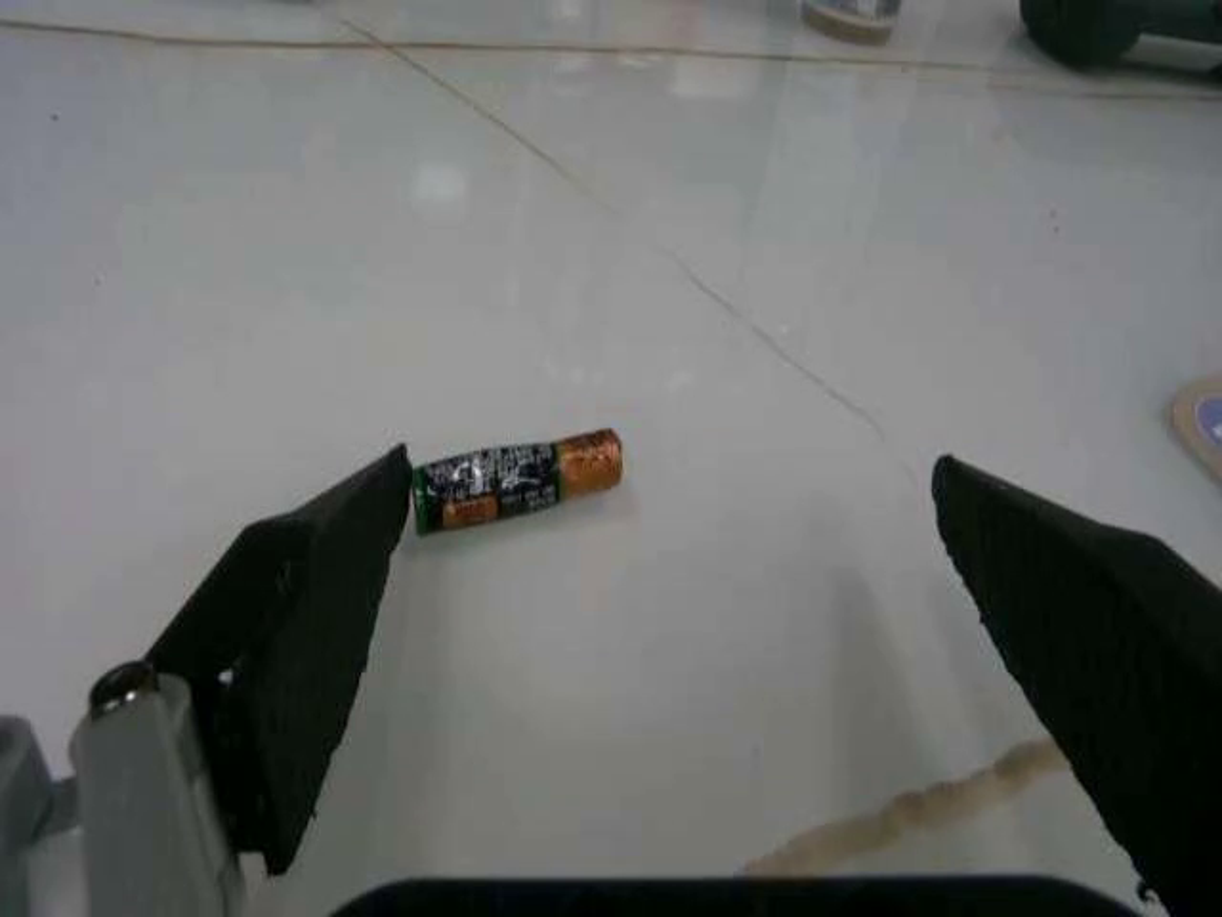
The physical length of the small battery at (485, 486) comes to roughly 0.041 m.
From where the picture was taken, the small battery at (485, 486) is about 0.117 m away.
